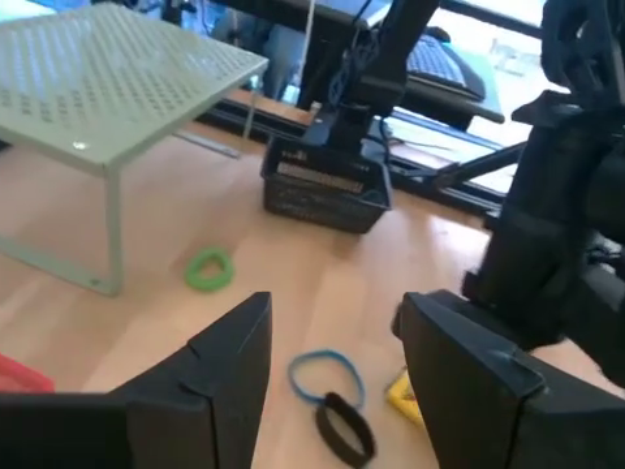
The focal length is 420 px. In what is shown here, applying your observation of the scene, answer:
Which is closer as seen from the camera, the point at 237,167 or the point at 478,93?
the point at 237,167

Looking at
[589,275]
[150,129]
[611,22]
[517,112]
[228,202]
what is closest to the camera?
[611,22]

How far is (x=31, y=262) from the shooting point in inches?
13.70

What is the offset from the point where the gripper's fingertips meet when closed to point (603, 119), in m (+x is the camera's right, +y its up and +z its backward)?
(0.138, 0.077, -0.103)

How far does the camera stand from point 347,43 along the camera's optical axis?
0.856 meters

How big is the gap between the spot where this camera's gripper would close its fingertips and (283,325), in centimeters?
27.4

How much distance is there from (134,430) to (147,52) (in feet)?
1.498

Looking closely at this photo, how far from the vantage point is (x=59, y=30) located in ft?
1.316

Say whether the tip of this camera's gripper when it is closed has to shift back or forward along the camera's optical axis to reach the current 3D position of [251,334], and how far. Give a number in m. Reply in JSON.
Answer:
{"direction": "back", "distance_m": 0.030}

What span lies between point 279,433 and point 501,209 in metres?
0.214

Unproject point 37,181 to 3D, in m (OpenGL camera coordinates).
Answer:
(-0.290, 0.056, -0.431)

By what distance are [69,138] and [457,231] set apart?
48.4 centimetres

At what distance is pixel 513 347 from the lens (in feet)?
0.250

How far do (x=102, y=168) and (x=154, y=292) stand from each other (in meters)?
0.137

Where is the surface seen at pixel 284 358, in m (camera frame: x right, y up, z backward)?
(-0.023, -0.103, -0.347)

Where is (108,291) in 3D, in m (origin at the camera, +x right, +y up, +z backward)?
(-0.171, -0.048, -0.347)

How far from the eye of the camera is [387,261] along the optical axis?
49.0 cm

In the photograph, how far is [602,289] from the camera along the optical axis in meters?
0.233

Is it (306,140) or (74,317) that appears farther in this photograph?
(306,140)

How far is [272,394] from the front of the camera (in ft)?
1.048

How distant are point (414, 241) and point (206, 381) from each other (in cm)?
49.8

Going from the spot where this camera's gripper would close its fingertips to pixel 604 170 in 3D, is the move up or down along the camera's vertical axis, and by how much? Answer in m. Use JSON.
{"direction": "up", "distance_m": 0.051}

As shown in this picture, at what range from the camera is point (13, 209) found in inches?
15.39

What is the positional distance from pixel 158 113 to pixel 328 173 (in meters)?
0.285

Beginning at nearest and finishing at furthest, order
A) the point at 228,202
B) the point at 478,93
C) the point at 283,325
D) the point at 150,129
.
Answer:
the point at 150,129 < the point at 283,325 < the point at 228,202 < the point at 478,93

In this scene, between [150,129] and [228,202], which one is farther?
[228,202]

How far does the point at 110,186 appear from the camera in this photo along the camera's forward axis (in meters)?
0.277
